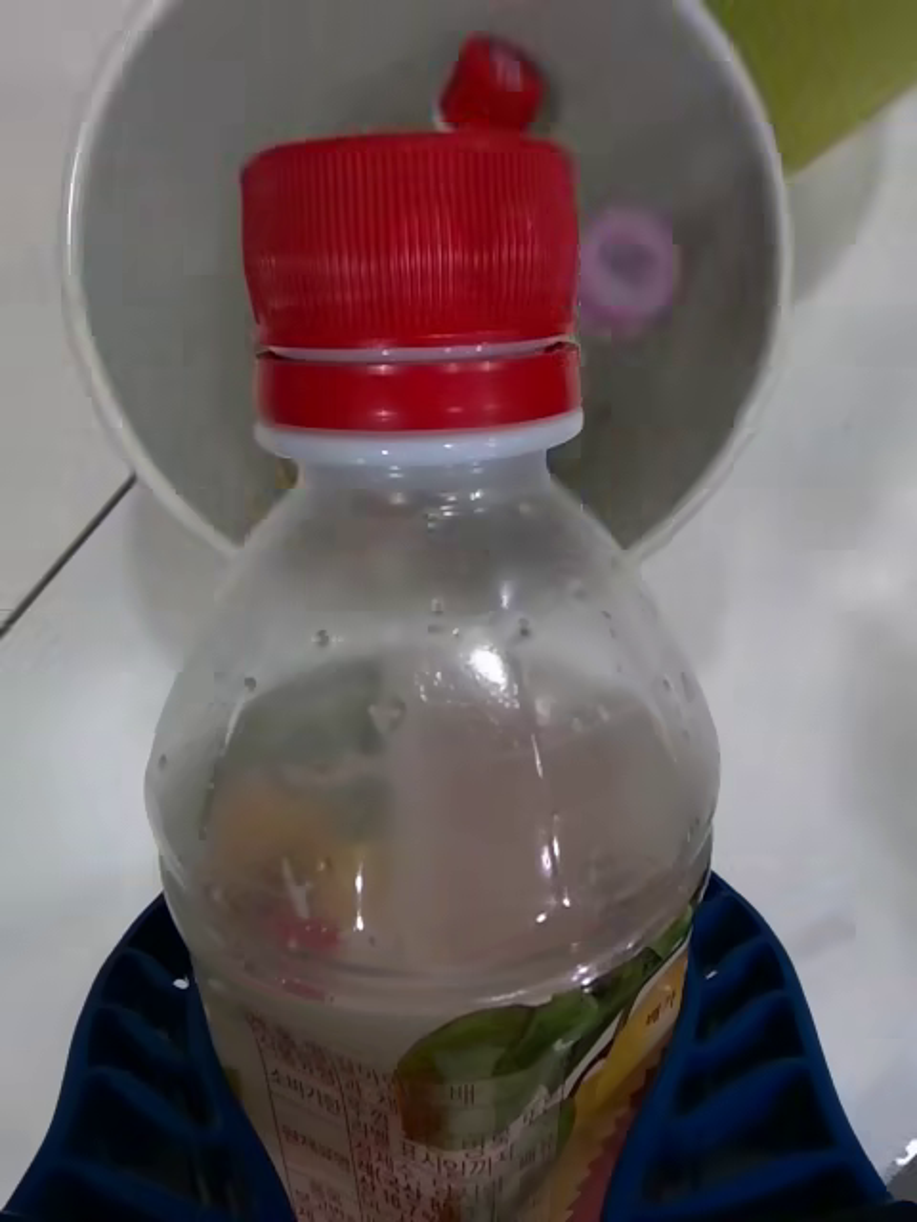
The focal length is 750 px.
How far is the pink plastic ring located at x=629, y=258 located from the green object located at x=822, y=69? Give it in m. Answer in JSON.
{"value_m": 0.20}

